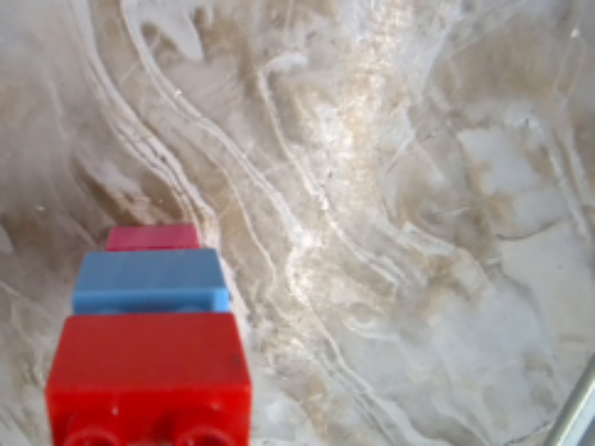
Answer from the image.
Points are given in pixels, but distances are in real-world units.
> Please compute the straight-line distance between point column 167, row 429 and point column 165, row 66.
11.0 cm.
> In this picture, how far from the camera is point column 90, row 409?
6.5 cm.
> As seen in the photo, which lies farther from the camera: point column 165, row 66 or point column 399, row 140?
Point column 399, row 140.
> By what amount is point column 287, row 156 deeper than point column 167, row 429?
9.6 cm.
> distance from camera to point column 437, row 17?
16.5 cm.
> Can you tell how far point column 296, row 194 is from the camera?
17.2 cm.
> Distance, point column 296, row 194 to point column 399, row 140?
3.9 cm.
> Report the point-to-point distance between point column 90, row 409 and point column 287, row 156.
11.6 cm.
